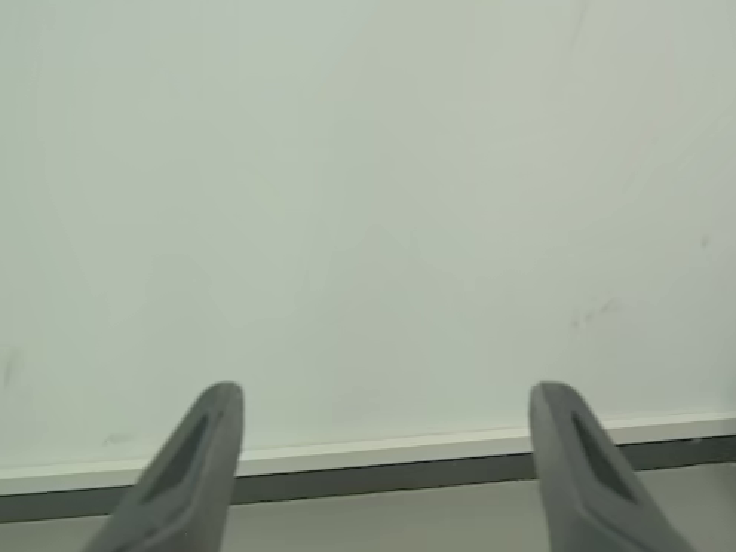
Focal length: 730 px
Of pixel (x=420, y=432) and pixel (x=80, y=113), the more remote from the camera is pixel (x=420, y=432).
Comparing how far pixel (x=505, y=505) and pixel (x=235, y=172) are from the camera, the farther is pixel (x=505, y=505).
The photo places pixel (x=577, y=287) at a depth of 694 mm.
